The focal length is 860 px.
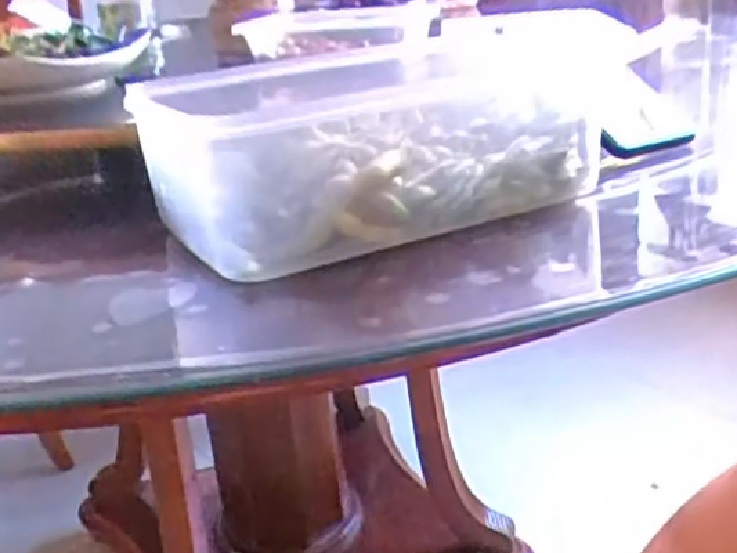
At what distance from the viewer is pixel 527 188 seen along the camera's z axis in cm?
50.7

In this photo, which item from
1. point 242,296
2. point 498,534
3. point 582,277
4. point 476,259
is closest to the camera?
point 242,296

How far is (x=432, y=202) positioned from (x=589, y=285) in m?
0.153

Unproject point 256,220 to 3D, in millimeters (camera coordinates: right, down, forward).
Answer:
(-65, -33, 501)

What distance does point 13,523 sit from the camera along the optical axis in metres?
1.582

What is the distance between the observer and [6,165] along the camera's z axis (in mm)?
717

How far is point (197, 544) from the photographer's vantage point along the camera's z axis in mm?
1175

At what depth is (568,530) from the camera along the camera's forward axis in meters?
1.333

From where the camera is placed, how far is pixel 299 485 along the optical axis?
150.6 cm

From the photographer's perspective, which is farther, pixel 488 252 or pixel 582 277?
pixel 582 277

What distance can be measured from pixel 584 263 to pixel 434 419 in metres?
0.691

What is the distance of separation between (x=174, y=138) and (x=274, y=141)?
55 mm

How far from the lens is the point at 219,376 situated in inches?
13.92

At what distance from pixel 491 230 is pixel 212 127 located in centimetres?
17.3

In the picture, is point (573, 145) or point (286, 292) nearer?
point (286, 292)

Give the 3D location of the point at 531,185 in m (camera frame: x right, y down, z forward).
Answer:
(0.096, -0.054, 0.507)

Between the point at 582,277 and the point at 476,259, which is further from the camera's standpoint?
the point at 582,277

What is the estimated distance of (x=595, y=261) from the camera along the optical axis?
21.88 inches

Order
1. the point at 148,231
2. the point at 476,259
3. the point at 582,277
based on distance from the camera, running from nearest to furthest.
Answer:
1. the point at 476,259
2. the point at 582,277
3. the point at 148,231

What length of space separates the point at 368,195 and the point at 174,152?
0.111 metres

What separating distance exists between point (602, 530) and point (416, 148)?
1031 millimetres

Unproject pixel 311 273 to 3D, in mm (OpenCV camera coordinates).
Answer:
(-30, -2, 453)

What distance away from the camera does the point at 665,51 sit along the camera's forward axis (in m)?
1.132
